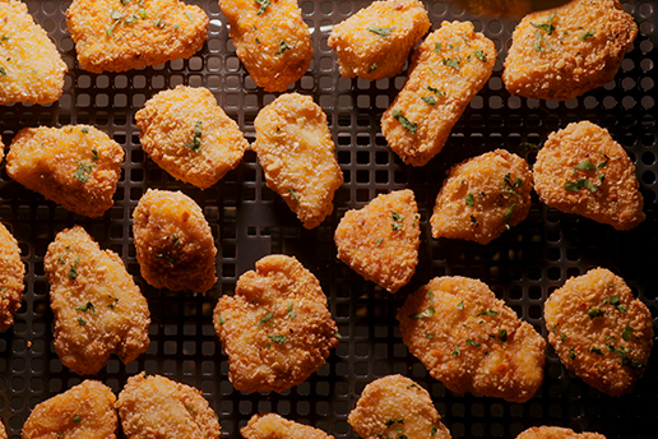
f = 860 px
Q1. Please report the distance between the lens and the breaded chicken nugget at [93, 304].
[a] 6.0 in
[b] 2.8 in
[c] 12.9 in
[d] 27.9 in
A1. c

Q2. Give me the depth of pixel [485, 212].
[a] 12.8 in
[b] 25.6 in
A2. a

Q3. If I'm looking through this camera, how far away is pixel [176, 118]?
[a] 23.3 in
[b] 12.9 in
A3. b

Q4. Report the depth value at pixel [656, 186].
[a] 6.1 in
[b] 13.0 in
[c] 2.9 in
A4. b

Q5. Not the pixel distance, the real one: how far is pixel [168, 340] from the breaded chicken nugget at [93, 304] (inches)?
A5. 1.3 in

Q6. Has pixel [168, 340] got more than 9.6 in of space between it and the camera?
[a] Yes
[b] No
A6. a

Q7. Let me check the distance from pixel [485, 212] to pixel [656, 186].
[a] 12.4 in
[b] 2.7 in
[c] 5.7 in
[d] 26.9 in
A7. b

